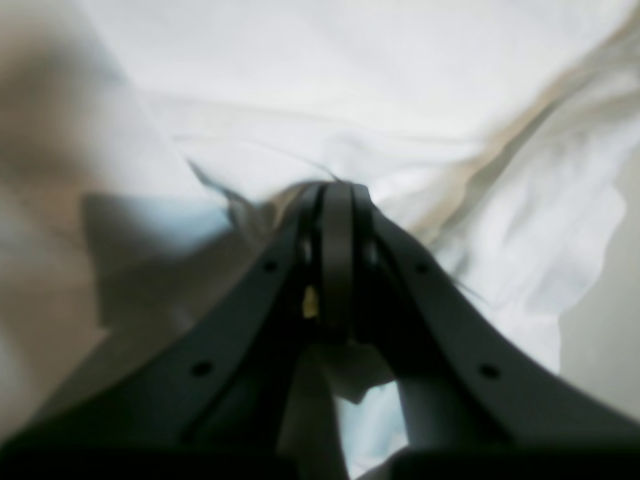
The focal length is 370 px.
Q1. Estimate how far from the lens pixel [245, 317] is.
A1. 7.1 cm

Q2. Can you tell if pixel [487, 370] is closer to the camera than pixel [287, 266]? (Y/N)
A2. Y

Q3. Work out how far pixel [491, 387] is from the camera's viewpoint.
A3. 5.4 cm

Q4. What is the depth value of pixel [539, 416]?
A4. 4.9 cm

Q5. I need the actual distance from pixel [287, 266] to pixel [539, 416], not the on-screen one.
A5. 5.6 cm

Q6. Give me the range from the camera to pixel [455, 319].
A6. 6.8 cm

